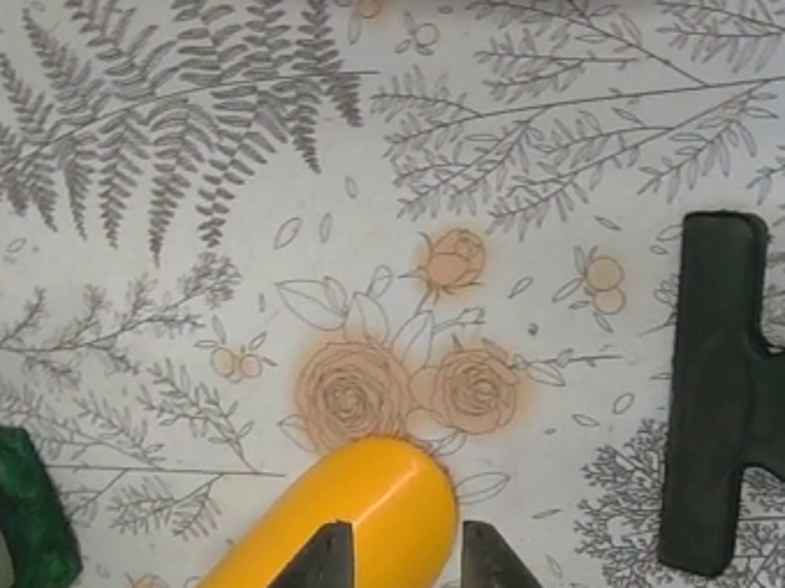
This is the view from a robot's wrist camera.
Q: To centre the black clip in a zoomed-in view, which direction should the view window pan, left or right? Answer in JSON.
A: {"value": "right"}
Q: Would a small pan to the left move the black clip closer to the edge of the picture? Answer in JSON.
A: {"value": "yes"}
